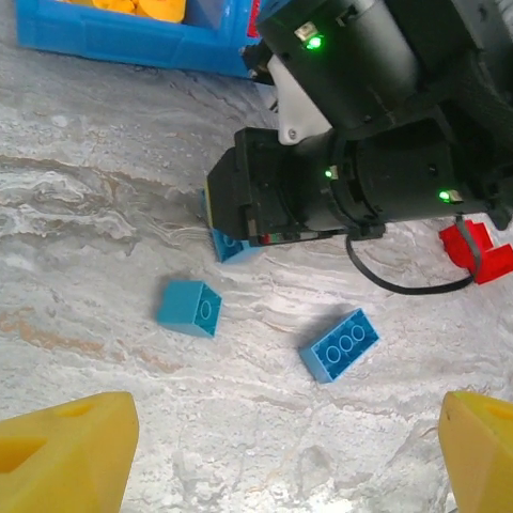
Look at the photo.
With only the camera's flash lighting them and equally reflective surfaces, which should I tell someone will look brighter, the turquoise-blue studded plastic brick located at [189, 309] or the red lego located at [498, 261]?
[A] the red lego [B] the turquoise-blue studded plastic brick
[B] the turquoise-blue studded plastic brick
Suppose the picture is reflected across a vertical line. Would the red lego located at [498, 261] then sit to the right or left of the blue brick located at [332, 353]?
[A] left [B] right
[A] left
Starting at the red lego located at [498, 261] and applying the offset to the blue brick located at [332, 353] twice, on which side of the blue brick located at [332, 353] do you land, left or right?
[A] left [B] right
[A] left
